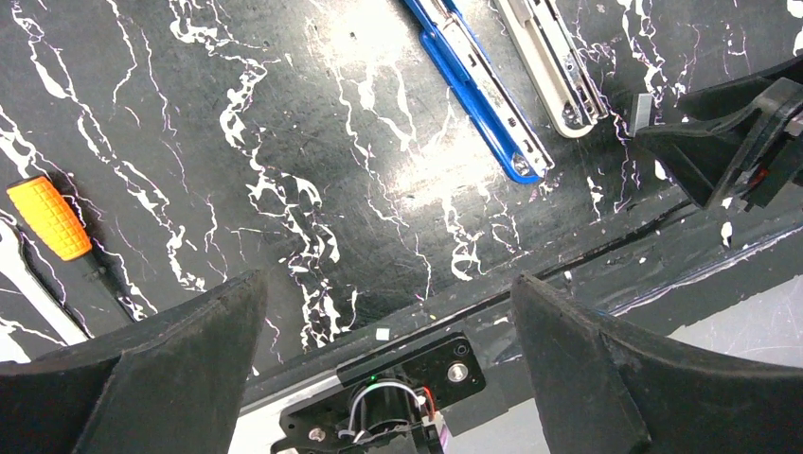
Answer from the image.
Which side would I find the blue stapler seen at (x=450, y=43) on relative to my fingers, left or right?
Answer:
right
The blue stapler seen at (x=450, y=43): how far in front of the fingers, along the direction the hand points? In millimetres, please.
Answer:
206
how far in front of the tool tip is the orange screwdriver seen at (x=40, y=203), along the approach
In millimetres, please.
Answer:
118
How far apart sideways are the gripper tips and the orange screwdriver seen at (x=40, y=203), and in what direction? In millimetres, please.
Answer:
251 left
